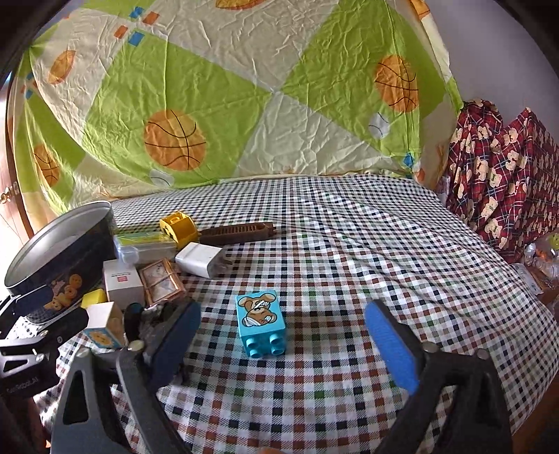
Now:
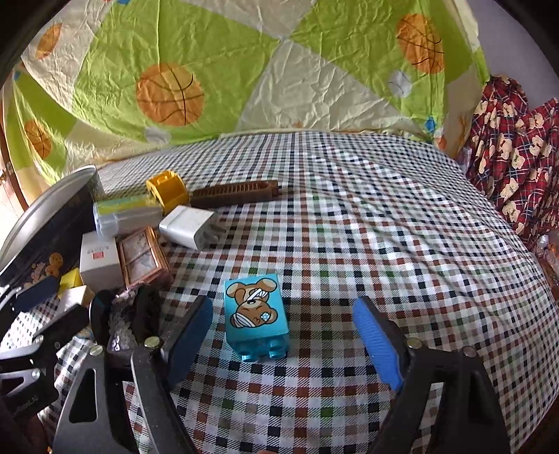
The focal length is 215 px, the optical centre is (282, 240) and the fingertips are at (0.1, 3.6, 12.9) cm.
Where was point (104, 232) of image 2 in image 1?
[126, 260]
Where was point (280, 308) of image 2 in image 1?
[279, 312]
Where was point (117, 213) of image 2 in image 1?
[137, 246]
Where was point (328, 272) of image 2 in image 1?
[315, 292]
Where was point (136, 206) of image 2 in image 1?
[153, 241]
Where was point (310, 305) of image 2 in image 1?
[301, 316]
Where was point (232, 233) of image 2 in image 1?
[236, 265]
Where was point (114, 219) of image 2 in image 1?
[135, 250]
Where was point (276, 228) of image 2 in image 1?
[272, 261]
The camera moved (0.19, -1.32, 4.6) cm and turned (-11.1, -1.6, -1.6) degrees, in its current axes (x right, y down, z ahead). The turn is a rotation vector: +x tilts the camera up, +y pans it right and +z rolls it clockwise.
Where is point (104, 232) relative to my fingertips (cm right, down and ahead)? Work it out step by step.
In image 1: (126, 260)
Lens distortion: too large to triangulate
Depth by eye: about 15.5 cm
Right of the camera: about -17.2 cm
Down from the camera: about -0.8 cm
From the fingertips = (right, down, depth) - fingertips = (-17.2, -0.8, 15.5) - (0.1, 3.6, 12.9) = (-17.3, -4.4, 2.6) cm
Would the fingertips close on that exact spot? no
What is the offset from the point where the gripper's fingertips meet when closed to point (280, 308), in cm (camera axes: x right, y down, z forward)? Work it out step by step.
In image 1: (279, 312)
Lens distortion: small
With the camera's turn undone = (279, 312) rotated by (11.1, 1.6, 1.6) degrees = (284, 268)
Parallax in y = 268 - 308 = -40 px
Pixels from centre = 268 - 240 = 28 px
Depth = (focal length * move down - pixels from centre * move ahead) / parallax = (215 * (-1.32) - 28 * 4.6) / (-40) = (-283.8 - 128.8) / (-40) = -412.6 / (-40) = 10.3 cm
Right of the camera = (x - centre x) * depth / focal length = (280 - 282) * 10.3 / 215 = -0.1 cm
Down from the camera = (y - centre y) * depth / focal length = (308 - 240) * 10.3 / 215 = 3.3 cm
From the fingertips = (right, down, depth) - fingertips = (-0.1, 3.3, 10.3) - (0.1, 3.6, 12.9) = (-0.2, -0.3, -2.6) cm
Would the fingertips close on that exact spot? yes
